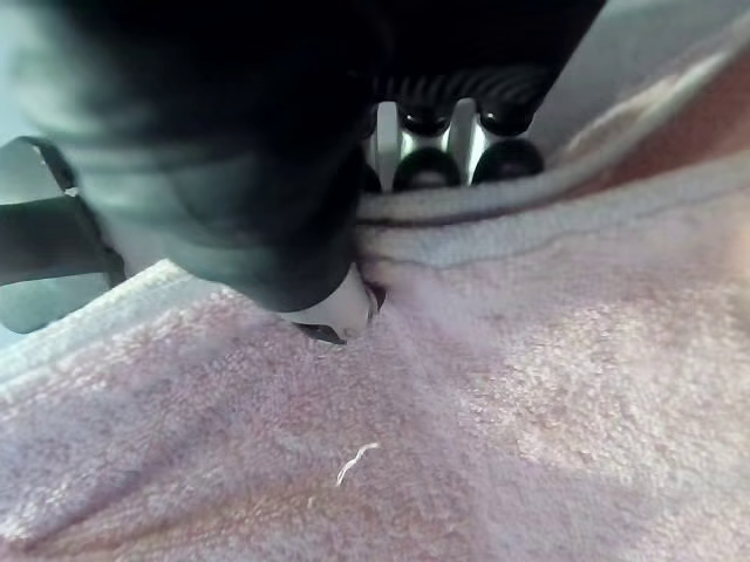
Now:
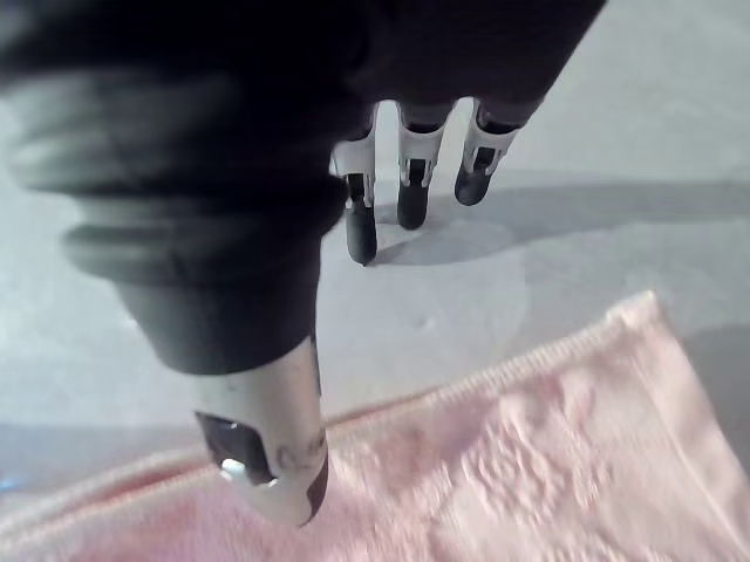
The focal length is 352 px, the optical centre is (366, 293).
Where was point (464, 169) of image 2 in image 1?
moved
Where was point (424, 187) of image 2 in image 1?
moved
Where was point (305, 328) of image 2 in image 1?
on the gripper
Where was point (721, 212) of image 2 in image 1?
out of view
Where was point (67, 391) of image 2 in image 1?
hidden
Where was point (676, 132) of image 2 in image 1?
out of view
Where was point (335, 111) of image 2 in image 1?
on the gripper
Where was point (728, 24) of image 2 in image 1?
out of view
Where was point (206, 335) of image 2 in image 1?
on the gripper
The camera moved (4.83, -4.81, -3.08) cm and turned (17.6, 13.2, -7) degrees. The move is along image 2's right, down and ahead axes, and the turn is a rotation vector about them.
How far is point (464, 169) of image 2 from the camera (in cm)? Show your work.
Match in image 1: it moved, so can't triangulate
Depth by eye ≈ 15.8 cm
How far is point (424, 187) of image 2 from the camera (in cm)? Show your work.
Match in image 1: it moved, so can't triangulate
Depth by eye ≈ 17.8 cm
